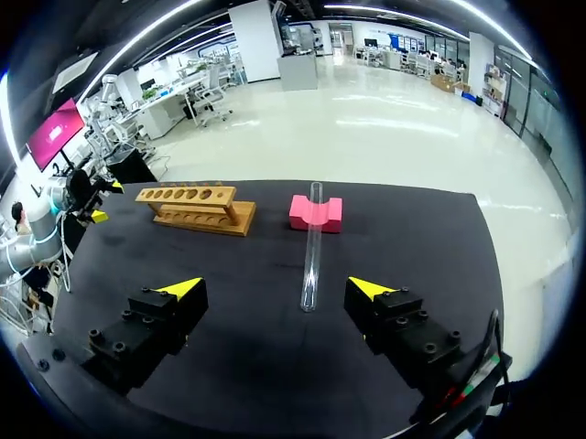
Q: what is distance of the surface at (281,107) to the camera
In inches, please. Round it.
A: 108 in
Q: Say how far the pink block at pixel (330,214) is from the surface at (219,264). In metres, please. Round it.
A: 0.19 m
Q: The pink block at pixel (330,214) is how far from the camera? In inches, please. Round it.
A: 11 in
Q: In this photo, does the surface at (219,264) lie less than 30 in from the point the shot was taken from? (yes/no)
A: yes
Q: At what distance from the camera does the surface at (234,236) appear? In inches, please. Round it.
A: 13 in
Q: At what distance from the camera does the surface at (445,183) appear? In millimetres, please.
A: 1324 mm
